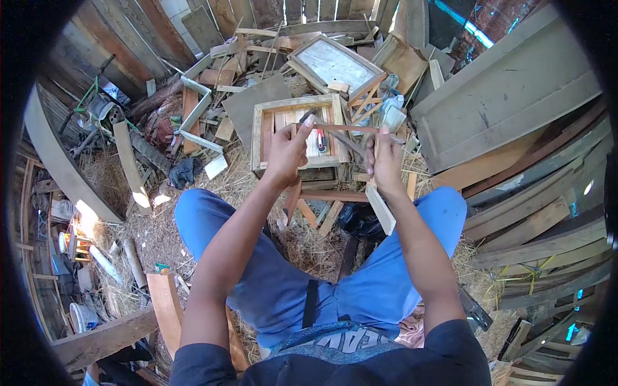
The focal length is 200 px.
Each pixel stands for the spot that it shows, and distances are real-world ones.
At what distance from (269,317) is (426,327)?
1.086 ft

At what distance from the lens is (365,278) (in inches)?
17.11

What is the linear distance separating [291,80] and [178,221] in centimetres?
91.6

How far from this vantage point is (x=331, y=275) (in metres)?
0.76

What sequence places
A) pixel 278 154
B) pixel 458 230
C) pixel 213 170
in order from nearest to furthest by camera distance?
pixel 278 154, pixel 458 230, pixel 213 170

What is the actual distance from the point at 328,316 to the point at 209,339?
264mm

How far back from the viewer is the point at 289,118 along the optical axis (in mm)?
634

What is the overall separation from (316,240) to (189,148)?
80.2cm

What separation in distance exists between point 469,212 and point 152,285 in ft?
4.00

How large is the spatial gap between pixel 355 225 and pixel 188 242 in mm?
557

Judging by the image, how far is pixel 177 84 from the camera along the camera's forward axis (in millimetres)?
934

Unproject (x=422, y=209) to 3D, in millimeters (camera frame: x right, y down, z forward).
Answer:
(248, 26, 419)

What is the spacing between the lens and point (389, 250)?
17.70 inches

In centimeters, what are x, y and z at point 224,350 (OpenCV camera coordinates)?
(-13.3, 22.1, 20.1)

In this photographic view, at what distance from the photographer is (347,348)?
0.28m

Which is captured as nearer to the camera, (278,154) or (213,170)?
(278,154)

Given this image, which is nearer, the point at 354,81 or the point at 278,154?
the point at 278,154

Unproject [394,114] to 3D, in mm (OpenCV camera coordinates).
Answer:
(366, -396, 825)

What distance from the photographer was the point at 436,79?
67.2 cm

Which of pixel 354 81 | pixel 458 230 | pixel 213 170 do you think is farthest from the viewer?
pixel 213 170

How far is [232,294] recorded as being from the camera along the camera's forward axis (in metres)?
0.37

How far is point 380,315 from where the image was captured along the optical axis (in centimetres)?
39.4
